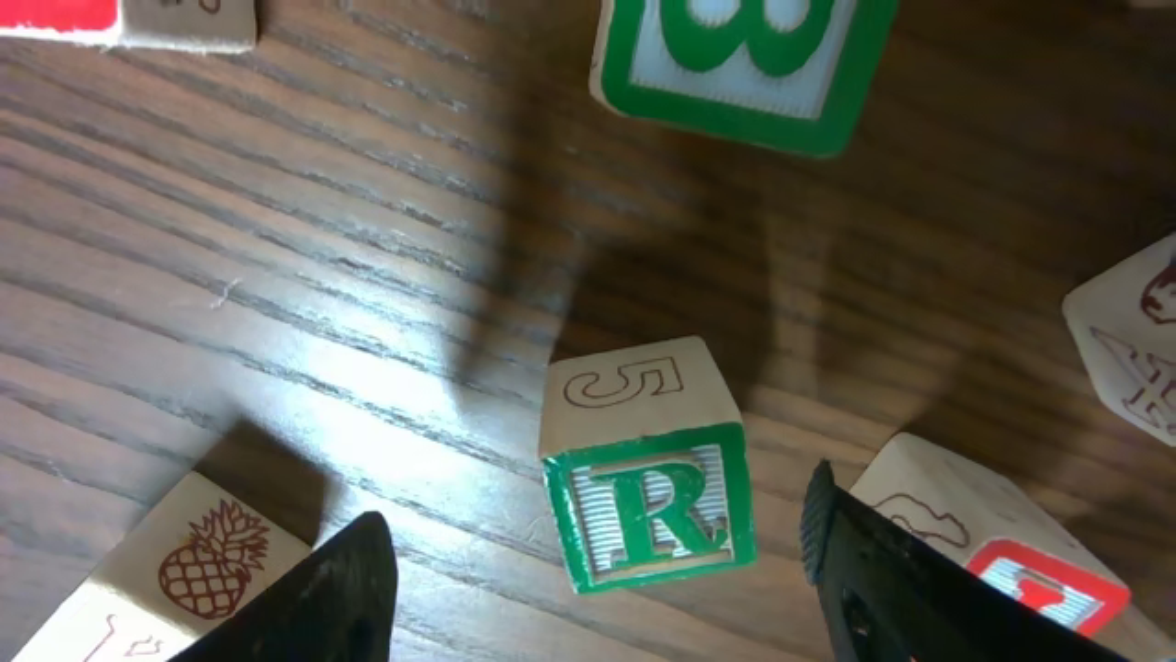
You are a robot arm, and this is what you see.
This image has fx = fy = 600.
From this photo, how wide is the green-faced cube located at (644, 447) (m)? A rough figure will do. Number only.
0.03

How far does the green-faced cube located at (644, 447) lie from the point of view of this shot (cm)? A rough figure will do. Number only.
8

